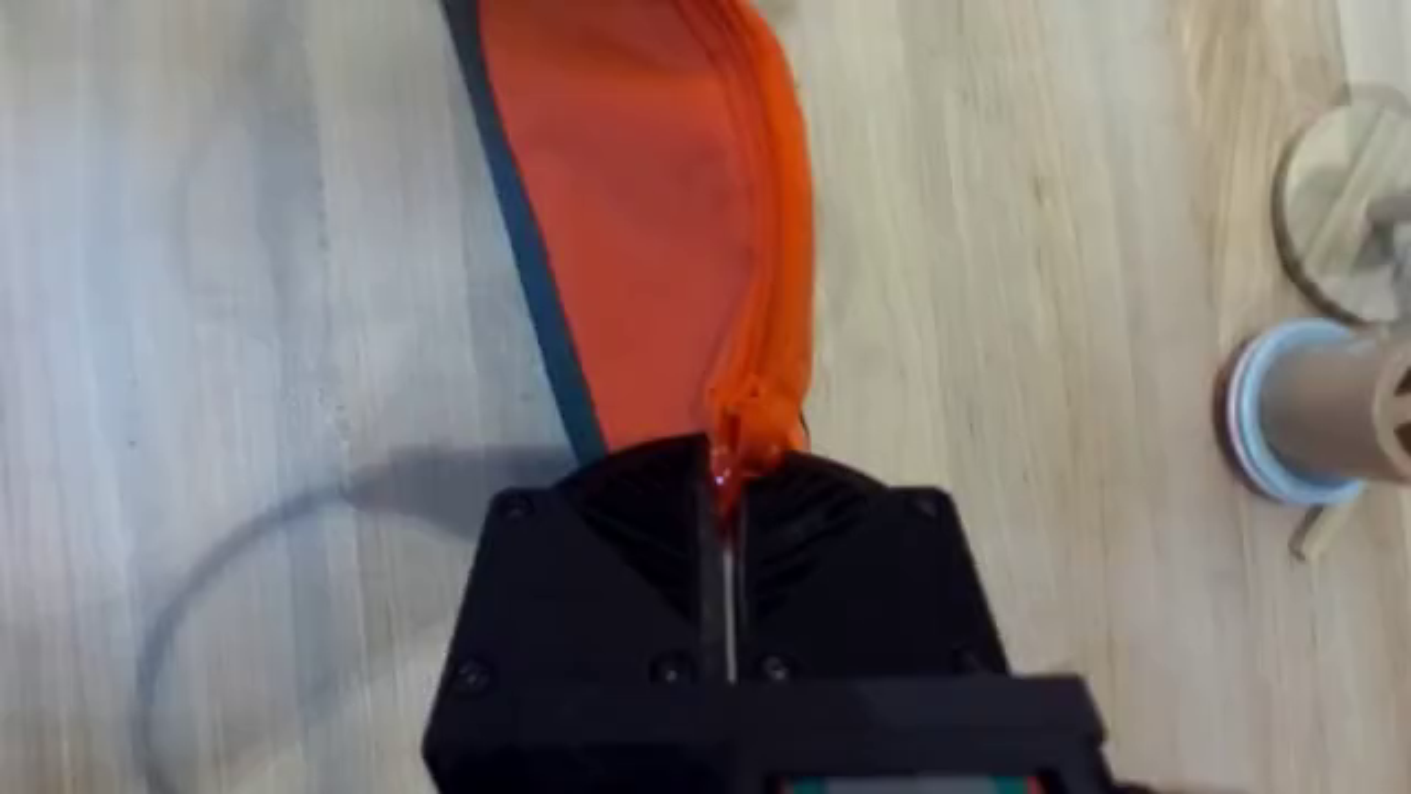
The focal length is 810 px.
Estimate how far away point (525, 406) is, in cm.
29.5
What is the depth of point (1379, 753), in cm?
36.9
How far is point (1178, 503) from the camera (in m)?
0.35
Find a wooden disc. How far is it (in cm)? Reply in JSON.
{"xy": [1345, 168], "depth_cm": 36.9}
